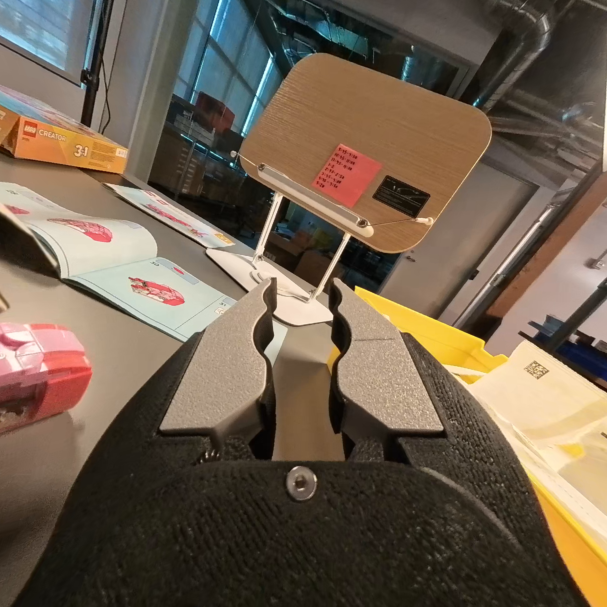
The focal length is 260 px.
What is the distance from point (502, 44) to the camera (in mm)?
2233

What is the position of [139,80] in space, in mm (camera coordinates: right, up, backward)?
(-1709, 2328, -2706)

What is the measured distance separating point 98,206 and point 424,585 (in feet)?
1.707

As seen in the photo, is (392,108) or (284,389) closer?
(284,389)

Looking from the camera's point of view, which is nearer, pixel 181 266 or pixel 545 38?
pixel 181 266

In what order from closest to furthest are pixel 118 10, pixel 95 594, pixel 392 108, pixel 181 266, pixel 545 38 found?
pixel 95 594 → pixel 181 266 → pixel 392 108 → pixel 545 38 → pixel 118 10

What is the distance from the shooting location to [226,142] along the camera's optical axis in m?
3.882

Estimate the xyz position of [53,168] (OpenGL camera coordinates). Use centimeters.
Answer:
(-41.9, 22.6, -43.5)

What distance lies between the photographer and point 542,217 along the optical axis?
137.70 inches

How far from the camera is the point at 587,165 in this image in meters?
2.935

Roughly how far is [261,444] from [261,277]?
308mm

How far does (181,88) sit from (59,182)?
4232 millimetres

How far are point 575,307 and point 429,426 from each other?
215.17 inches

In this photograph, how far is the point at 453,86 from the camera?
8.112 feet

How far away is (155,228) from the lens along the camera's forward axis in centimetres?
42.9

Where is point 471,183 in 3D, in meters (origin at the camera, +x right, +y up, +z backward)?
(2.232, 1.590, -3.432)

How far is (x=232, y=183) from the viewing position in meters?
4.240

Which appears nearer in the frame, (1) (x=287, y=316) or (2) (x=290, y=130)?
(1) (x=287, y=316)

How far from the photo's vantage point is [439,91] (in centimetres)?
328.0

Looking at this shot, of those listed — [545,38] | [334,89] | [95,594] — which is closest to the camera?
[95,594]

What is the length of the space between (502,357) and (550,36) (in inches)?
117.06

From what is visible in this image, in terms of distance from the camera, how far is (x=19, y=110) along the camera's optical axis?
38.6cm

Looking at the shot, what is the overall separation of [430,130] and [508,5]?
2.683 m
